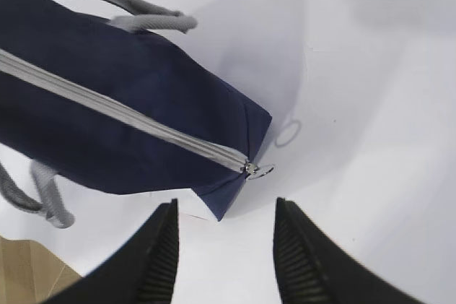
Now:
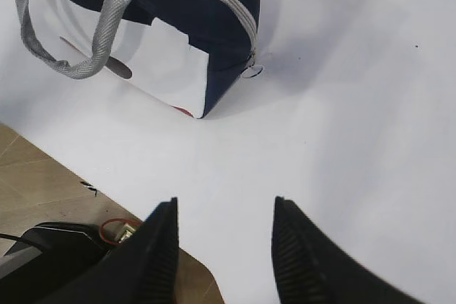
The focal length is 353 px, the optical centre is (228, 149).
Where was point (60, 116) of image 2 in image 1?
[84, 228]
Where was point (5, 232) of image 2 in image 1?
hidden
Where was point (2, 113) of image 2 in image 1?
[36, 231]
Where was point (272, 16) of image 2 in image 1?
[295, 66]
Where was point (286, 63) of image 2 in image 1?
[320, 127]
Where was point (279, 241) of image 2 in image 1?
on the gripper
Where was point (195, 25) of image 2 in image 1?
[142, 183]
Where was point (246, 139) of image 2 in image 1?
hidden
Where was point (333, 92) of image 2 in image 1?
[390, 159]
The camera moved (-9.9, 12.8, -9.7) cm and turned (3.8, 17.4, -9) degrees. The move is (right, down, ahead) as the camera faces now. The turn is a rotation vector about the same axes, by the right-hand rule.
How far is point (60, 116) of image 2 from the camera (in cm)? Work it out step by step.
Same point in image 1: (84, 228)
Lens distortion: small
With the camera's turn undone = (84, 228) rotated by (-3.8, -17.4, 9) degrees = (-84, 234)
Disparity in x = -84 - 60 = -144 px
Pixels from centre = -84 - 228 = -312 px
Depth = (focal length × move right - pixels from centre × move ahead) / disparity = (353 × (-9.9) - (-312) × (-9.7)) / (-144) = (-3494.7 - 3026.4) / (-144) = -6521.1 / (-144) = 45.3 cm
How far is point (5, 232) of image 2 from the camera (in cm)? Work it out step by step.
Same point in image 1: hidden, so can't triangulate
Depth ≈ 112.7 cm
